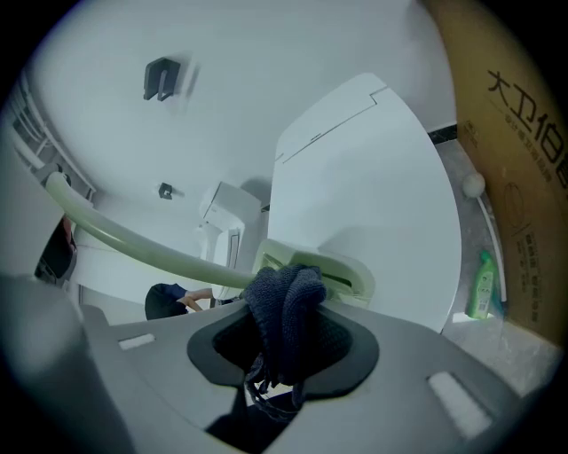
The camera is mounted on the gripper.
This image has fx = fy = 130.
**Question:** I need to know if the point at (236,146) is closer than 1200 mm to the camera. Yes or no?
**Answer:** Yes

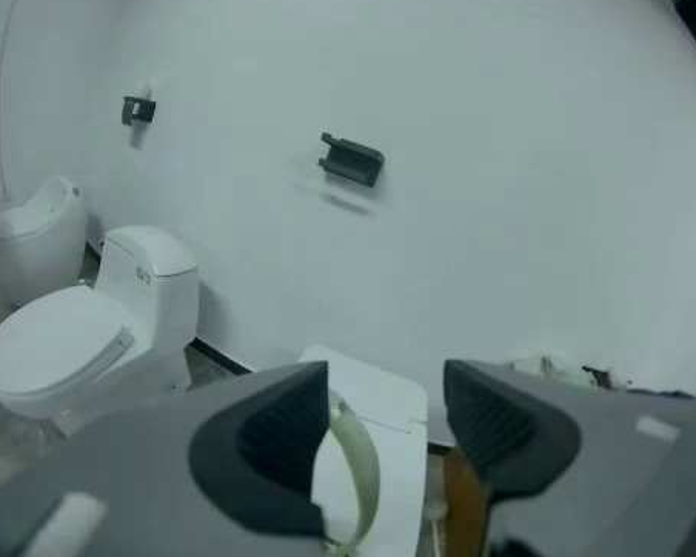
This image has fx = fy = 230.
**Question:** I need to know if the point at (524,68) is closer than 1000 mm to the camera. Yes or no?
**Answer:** Yes

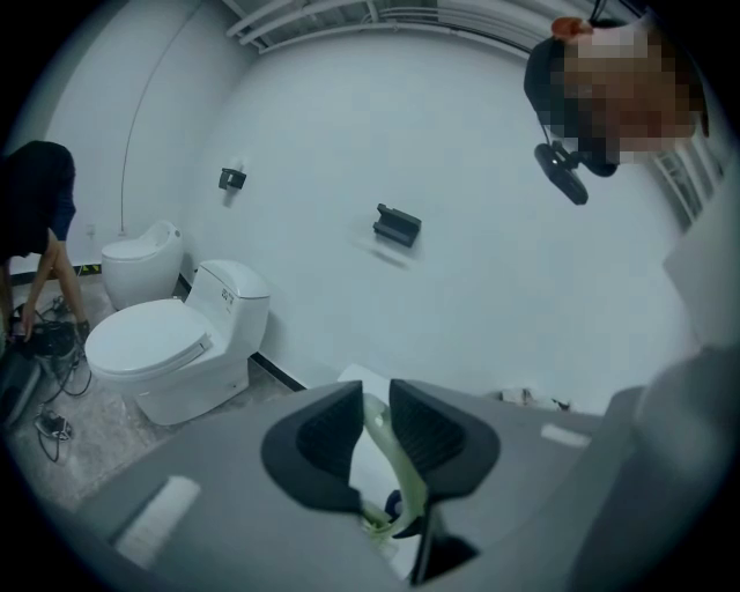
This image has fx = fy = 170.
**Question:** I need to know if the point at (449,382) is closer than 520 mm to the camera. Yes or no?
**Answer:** No

